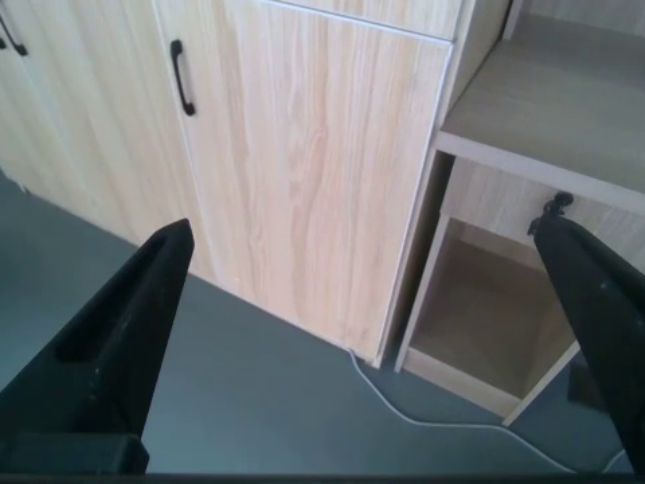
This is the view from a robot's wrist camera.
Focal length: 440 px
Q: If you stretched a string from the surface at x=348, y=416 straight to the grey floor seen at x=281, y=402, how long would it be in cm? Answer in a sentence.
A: The actual distance between the surface at x=348, y=416 and the grey floor seen at x=281, y=402 is close to 16.5 cm.
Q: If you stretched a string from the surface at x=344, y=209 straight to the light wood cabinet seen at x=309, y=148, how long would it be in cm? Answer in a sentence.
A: The actual distance between the surface at x=344, y=209 and the light wood cabinet seen at x=309, y=148 is close to 12.1 cm.
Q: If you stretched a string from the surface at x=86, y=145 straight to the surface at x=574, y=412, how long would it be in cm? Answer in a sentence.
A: The actual distance between the surface at x=86, y=145 and the surface at x=574, y=412 is close to 134.4 cm.
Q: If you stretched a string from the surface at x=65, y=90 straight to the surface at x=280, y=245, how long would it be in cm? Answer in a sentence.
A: The actual distance between the surface at x=65, y=90 and the surface at x=280, y=245 is close to 58.0 cm.
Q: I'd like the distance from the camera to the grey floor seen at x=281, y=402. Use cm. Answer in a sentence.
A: The estimated depth of the grey floor seen at x=281, y=402 from the camera is 106.6 cm.
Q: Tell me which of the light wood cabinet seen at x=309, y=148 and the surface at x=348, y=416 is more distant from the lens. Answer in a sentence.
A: From the camera's viewpoint, the farther of the light wood cabinet seen at x=309, y=148 and the surface at x=348, y=416 is the surface at x=348, y=416.
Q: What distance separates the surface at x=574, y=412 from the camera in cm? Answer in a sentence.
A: In camera coordinates, the surface at x=574, y=412 has a depth of 105.1 cm.
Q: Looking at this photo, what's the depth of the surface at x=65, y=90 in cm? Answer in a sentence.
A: Measured from the camera, the surface at x=65, y=90 is 96.1 cm away.
